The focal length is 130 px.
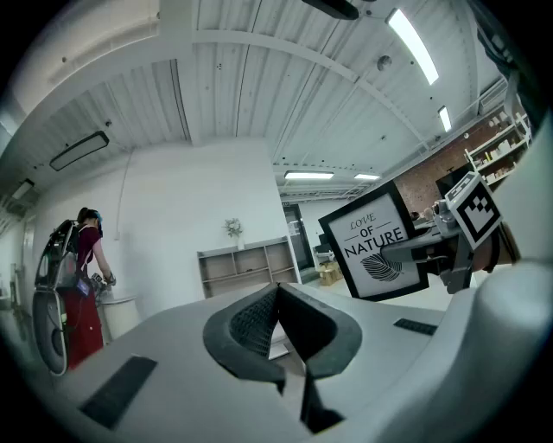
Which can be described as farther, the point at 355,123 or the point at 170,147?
the point at 355,123

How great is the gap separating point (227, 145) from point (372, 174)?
4429mm

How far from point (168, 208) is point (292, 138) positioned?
7.337ft

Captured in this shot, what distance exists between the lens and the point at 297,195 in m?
4.640

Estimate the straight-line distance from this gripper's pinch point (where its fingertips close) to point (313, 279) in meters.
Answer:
4.255

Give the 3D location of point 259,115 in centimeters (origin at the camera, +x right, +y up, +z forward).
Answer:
(-25.2, 150.2, 155.4)

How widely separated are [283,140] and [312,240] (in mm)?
3576

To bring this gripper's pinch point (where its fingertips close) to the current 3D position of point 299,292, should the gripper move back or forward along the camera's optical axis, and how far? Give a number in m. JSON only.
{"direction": "back", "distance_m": 0.020}

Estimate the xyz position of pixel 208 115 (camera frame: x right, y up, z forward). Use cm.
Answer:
(-90.3, 138.9, 132.3)

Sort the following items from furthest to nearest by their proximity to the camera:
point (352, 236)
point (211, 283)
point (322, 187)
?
1. point (322, 187)
2. point (211, 283)
3. point (352, 236)

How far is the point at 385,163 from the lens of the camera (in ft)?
11.793

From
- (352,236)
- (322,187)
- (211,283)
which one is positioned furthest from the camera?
(322,187)

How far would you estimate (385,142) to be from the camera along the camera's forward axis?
2.484 meters

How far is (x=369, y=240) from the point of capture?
0.681 ft

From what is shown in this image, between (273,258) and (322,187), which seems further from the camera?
(322,187)

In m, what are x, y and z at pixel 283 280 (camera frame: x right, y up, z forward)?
(0.072, -0.666, 1.374)

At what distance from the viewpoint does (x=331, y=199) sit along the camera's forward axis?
557.0 centimetres

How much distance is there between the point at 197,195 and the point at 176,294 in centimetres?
112.7

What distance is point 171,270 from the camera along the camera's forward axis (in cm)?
109.8

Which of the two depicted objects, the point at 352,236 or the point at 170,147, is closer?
the point at 352,236

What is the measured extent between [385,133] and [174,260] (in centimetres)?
447.3

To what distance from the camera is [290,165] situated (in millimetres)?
2981

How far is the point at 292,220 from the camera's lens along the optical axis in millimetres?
4885

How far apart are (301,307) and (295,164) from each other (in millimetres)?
3285

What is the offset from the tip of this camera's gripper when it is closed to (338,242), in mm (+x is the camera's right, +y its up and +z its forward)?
(118, 8, 143)

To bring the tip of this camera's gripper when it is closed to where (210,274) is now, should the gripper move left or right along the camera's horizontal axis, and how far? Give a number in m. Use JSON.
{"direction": "left", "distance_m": 0.699}

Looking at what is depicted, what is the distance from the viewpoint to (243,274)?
124.5 cm
